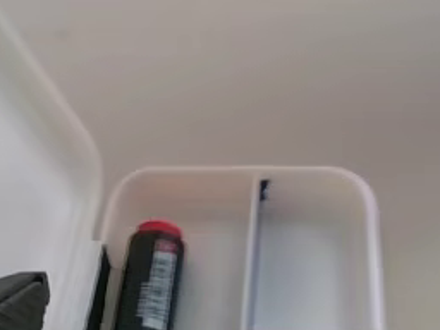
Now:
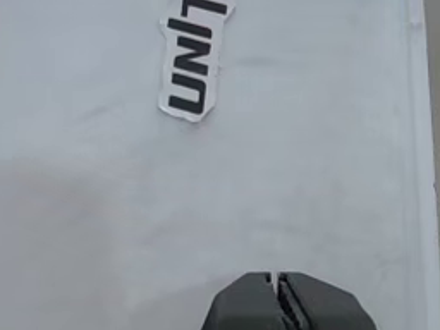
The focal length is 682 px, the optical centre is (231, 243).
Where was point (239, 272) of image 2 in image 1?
out of view
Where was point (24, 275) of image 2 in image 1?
out of view
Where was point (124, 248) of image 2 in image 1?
out of view
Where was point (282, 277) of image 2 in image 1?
out of view
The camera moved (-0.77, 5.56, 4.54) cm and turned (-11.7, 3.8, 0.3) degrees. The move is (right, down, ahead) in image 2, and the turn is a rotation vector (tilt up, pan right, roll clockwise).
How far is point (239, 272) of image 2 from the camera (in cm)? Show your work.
Match in image 1: out of view, so can't triangulate
Estimated depth ≈ 10.0 cm
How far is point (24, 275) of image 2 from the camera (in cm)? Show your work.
Match in image 1: out of view, so can't triangulate
Estimated depth ≈ 9.9 cm
